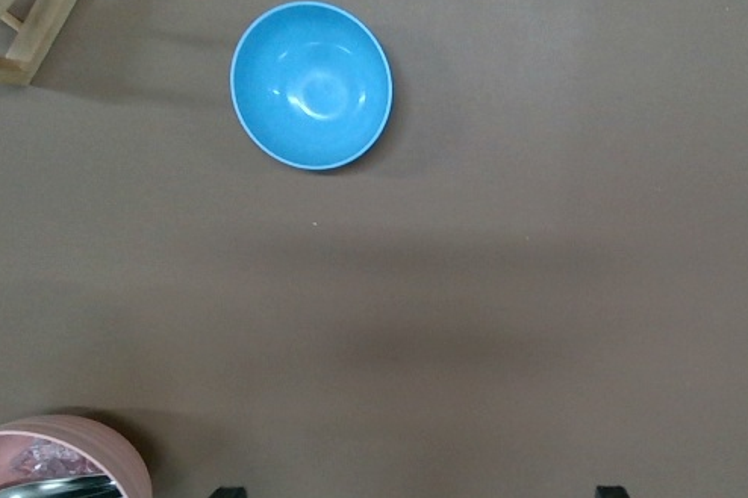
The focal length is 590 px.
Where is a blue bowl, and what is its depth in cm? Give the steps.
Location: (309, 70)
Opposite edges: (311, 2), (311, 168)
Span in pixels = 168 - 2 = 166 px
True span ≈ 13.4 cm
Depth = focal length * true span / span in pixels = 590 * 13.4 / 166 = 47.6 cm
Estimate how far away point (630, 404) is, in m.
0.618
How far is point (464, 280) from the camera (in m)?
0.580
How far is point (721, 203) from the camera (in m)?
0.564
